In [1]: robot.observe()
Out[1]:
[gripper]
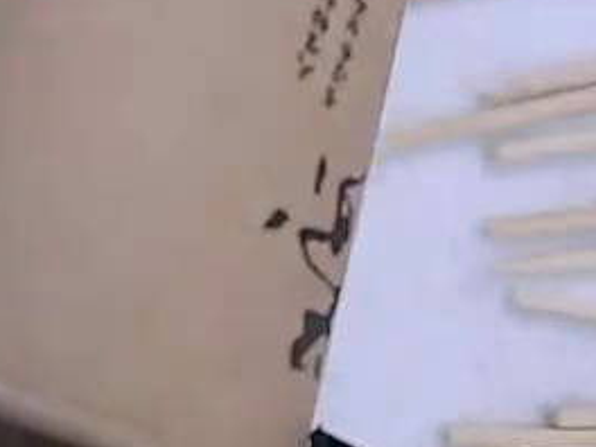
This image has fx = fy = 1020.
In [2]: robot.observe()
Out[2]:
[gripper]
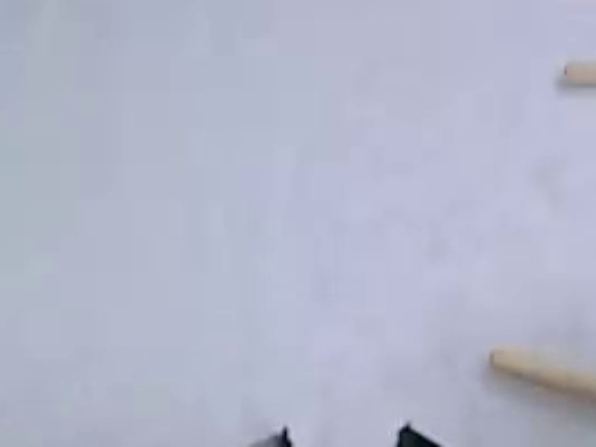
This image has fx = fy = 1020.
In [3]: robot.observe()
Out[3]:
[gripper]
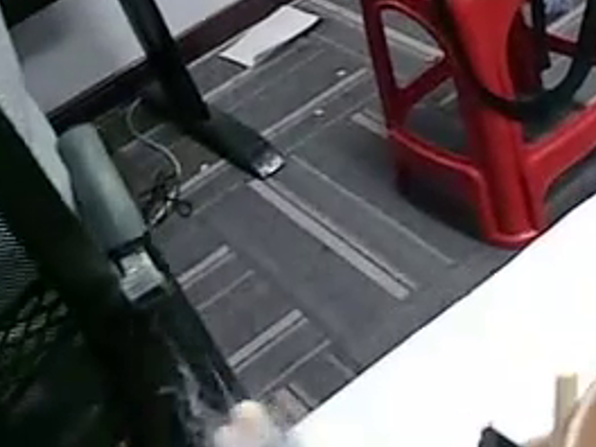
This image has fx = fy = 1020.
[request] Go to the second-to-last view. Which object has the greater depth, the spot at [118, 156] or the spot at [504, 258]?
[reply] The spot at [118, 156]
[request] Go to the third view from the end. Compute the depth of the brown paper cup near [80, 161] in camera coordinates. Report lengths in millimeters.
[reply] About 108 mm
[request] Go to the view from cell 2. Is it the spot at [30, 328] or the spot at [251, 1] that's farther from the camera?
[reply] The spot at [251, 1]
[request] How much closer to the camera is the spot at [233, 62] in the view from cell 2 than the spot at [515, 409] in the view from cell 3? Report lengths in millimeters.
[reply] 105 mm
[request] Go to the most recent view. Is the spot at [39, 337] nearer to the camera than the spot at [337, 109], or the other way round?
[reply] The spot at [39, 337]
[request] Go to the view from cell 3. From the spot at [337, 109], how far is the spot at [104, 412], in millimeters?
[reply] About 1240 mm
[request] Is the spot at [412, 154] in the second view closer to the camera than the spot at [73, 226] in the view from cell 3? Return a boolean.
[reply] True
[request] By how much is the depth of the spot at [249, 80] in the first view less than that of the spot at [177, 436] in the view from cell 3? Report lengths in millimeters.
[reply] 710 mm
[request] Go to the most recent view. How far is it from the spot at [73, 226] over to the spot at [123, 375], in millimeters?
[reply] About 150 mm
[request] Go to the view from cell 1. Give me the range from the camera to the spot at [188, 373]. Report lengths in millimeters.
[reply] About 108 mm
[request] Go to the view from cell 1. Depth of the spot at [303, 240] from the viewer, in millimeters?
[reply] About 123 mm
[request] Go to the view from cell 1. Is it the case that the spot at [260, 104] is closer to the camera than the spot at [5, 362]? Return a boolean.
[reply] False
